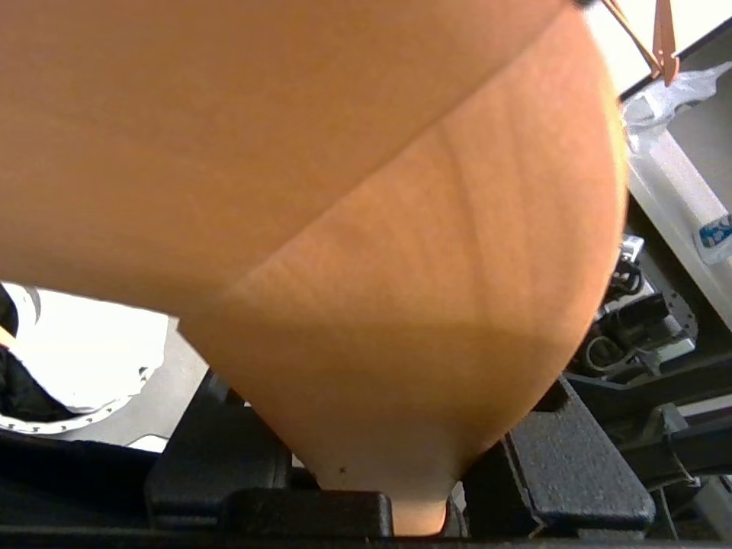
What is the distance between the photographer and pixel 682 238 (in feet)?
4.959

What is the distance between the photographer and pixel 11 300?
2.774 ft

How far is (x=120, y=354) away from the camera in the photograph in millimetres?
931

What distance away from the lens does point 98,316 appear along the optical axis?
925mm

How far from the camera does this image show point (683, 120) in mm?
1849

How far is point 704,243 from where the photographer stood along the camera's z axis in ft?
5.040

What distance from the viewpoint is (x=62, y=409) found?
87.2cm

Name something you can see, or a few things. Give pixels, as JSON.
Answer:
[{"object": "wooden hanger", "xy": [309, 191]}]

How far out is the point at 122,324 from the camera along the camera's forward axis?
94.5 cm
